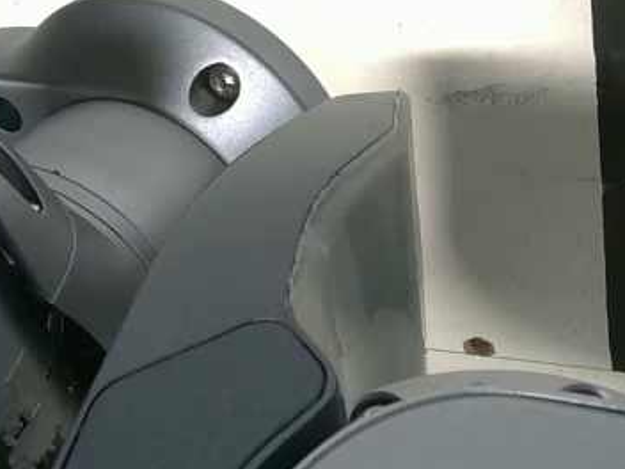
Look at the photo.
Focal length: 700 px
camera to point column 240, row 20 distance pls
In cm, please. 17.0
Which is further into the scene, point column 125, row 256 or point column 524, row 295? point column 524, row 295
How far from point column 524, row 295 is point column 231, row 66 (cm)? 10.3
Can you measure point column 416, row 27 to point column 125, row 256 (cm)? 8.2
